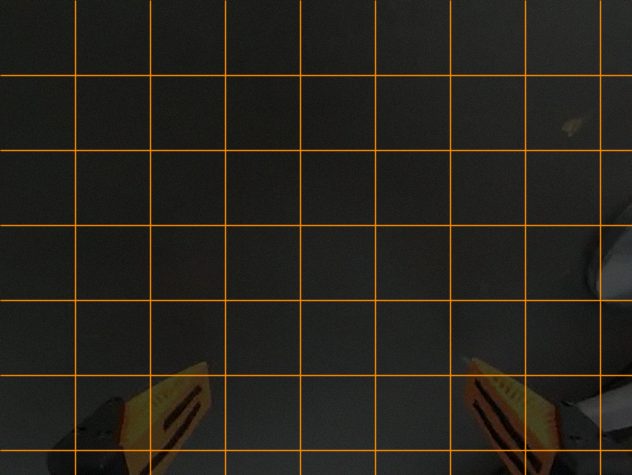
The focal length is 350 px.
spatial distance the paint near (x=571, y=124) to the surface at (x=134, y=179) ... 0.163 m
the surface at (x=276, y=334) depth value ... 0.179 m
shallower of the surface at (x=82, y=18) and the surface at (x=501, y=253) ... The surface at (x=82, y=18)
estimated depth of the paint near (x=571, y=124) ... 0.131 m
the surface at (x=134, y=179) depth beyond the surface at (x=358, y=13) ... 0.022 m
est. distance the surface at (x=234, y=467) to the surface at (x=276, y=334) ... 0.154 m
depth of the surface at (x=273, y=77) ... 0.120 m
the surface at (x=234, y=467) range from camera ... 0.251 m
